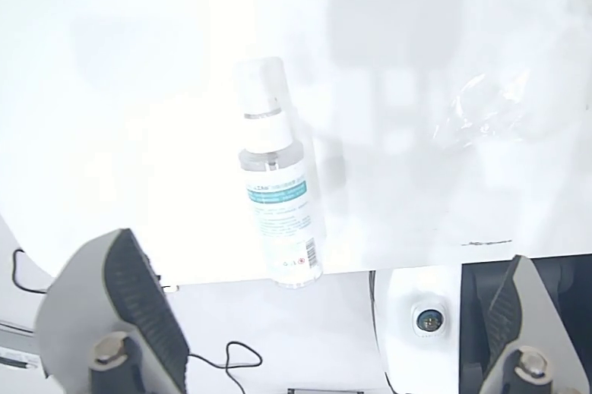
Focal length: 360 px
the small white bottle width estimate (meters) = 0.034
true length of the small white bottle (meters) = 0.140
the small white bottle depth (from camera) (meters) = 0.205
